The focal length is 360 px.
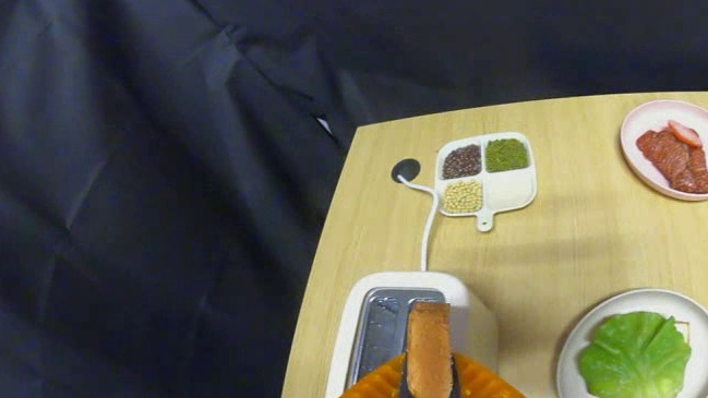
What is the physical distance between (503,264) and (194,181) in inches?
29.91

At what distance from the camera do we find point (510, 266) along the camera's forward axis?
44.0cm

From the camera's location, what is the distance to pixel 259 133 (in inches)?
36.43

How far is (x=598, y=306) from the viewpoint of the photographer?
0.312 metres

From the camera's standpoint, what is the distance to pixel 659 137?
15.21 inches

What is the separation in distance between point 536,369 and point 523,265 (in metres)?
0.162

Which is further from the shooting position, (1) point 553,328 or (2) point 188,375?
(2) point 188,375

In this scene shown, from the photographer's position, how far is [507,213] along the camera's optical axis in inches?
19.31

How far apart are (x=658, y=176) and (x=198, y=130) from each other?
98.2 cm

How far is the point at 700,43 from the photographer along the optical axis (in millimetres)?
359

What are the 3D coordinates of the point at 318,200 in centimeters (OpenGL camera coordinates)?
(-11.2, -0.3, -109.3)

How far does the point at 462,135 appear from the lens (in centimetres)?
63.5

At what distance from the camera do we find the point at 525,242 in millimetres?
448

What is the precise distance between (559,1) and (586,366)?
662mm

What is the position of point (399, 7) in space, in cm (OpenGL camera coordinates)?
(7.0, 45.3, -63.4)

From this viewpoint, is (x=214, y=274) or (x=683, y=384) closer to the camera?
(x=683, y=384)

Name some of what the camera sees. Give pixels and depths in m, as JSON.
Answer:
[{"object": "round white plate", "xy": [699, 352], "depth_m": 0.220}, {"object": "wooden table", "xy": [595, 244], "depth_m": 0.390}, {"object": "white toaster", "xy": [397, 314], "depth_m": 0.318}, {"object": "leafy greens", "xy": [634, 365], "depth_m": 0.252}]

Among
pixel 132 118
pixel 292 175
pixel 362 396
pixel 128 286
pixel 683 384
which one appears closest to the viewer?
pixel 362 396
